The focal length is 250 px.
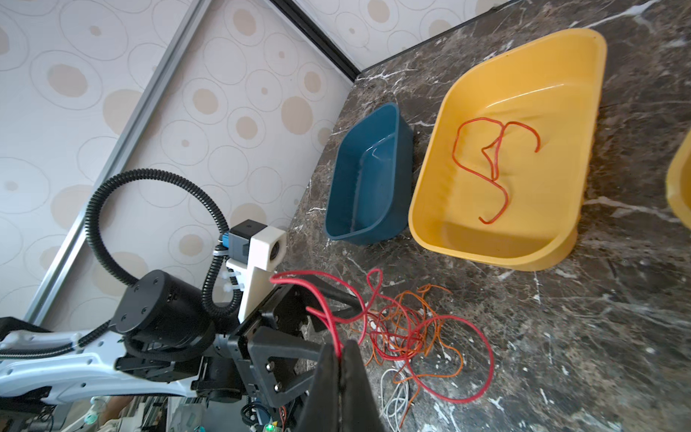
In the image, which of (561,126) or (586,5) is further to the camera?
(586,5)

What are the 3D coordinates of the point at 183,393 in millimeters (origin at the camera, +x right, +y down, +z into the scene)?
(-190, 194, 292)

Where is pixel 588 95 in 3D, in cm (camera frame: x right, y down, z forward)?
(26.5, -12.4, 27.6)

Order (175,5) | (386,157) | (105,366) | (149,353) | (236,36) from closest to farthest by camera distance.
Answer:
1. (149,353)
2. (105,366)
3. (386,157)
4. (175,5)
5. (236,36)

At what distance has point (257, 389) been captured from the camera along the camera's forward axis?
0.750 ft

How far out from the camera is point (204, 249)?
689 millimetres

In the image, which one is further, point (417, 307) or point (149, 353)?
point (417, 307)

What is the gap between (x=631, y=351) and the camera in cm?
19.7

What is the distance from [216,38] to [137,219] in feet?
1.522

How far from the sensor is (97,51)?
1.678 ft

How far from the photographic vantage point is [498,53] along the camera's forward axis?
1.307 ft

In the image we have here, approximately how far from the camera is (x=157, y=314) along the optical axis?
218mm

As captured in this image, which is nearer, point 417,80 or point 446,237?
point 446,237

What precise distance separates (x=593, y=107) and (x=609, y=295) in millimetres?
150

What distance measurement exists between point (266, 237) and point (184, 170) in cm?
54.6

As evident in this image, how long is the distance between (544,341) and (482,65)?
30.5cm

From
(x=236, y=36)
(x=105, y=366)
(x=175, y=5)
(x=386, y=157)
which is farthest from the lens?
(x=236, y=36)

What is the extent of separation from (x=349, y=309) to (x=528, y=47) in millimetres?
344

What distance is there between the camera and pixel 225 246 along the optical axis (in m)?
0.245

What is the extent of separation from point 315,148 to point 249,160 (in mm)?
212

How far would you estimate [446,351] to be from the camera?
29.5 cm

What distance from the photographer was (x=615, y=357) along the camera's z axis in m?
0.202

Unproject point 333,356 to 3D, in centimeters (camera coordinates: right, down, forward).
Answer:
(-0.4, 4.4, 8.4)
